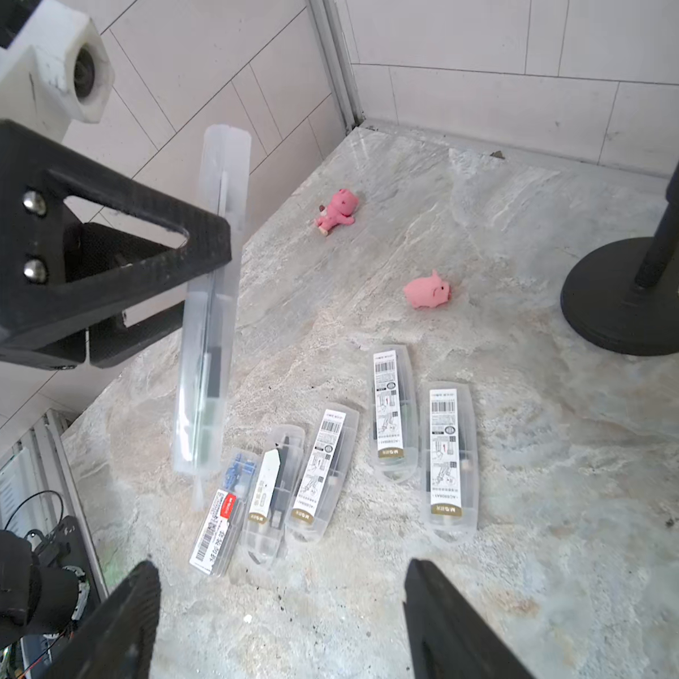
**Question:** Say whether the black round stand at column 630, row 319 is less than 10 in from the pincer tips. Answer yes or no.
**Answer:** no

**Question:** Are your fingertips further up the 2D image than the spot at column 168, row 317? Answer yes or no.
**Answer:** no

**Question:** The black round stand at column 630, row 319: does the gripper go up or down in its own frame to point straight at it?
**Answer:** down

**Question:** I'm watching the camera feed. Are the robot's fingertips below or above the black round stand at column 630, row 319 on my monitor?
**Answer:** below

